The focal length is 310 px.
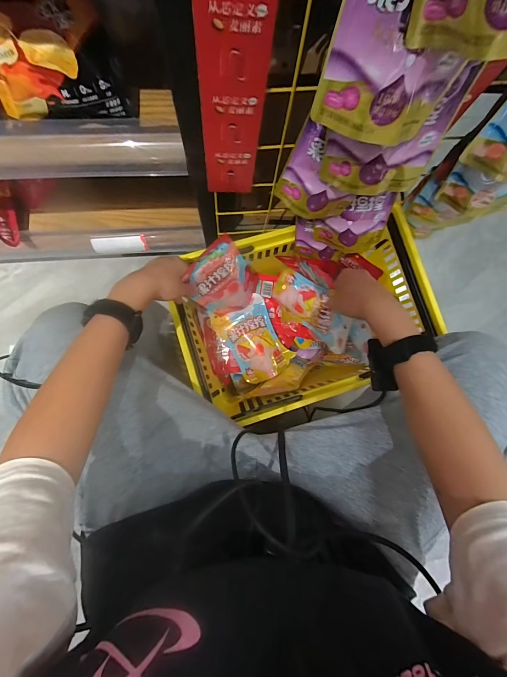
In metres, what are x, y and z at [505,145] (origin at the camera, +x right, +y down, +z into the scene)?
(0.264, -0.203, 0.321)

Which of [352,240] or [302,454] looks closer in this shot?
[302,454]

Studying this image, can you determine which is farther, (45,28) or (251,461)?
(251,461)

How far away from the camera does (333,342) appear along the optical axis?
52.7 centimetres

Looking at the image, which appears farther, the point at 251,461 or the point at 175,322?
the point at 175,322

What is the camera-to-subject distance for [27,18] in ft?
0.906

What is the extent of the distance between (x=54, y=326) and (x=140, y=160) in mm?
254

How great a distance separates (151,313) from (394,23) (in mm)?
613

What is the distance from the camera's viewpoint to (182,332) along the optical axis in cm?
49.1

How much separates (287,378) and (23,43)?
1.796ft

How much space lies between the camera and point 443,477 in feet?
0.961

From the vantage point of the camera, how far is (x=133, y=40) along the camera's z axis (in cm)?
37.3

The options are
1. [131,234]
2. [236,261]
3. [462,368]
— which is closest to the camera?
[462,368]

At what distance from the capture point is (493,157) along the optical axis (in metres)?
0.335

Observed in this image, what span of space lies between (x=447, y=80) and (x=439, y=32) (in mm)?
62

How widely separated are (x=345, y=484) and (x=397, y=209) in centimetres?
44.4

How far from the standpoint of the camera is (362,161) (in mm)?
305

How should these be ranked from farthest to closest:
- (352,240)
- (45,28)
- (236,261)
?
(236,261) → (352,240) → (45,28)

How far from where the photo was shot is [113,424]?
15.18 inches

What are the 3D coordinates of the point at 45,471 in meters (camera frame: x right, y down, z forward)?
(-0.159, 0.102, 0.234)

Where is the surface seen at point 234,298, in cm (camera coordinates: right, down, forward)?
(-3.5, -7.3, 55.9)

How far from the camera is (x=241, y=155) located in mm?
370

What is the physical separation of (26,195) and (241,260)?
1.470 ft
